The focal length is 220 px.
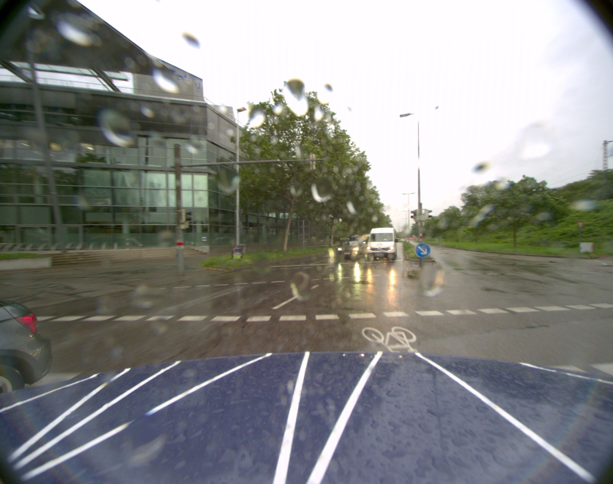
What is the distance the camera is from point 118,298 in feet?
22.8

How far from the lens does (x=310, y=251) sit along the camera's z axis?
84.5 feet

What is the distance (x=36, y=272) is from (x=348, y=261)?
62.4 feet

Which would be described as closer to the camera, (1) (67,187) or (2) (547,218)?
(2) (547,218)

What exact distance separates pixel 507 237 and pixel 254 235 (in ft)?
167

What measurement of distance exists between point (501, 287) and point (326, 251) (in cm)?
2112

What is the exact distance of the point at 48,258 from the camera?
13322mm

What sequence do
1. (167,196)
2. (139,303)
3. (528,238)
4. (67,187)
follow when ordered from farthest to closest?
(528,238) → (67,187) → (167,196) → (139,303)

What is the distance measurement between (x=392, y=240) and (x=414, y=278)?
9.28 metres

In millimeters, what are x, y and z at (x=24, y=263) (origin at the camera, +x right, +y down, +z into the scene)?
(-16464, 1104, 12502)

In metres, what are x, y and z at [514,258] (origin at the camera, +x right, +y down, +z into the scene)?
(17.32, 1.15, 18.03)

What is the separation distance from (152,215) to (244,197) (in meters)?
16.9

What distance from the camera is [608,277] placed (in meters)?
9.01

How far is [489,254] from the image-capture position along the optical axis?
71.1ft

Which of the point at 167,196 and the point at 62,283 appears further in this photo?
the point at 167,196

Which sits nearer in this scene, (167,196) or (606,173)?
(167,196)

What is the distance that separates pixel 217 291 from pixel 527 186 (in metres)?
33.5

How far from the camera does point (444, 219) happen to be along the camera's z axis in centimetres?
5395

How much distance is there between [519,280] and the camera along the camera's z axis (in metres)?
8.67

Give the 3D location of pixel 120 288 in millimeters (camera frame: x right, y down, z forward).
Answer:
(-7174, 1711, 8262)

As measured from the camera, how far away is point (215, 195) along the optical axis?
32.7 metres

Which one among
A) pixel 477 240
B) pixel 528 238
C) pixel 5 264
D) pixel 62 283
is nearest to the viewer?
pixel 62 283

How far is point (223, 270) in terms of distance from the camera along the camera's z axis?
40.8 ft
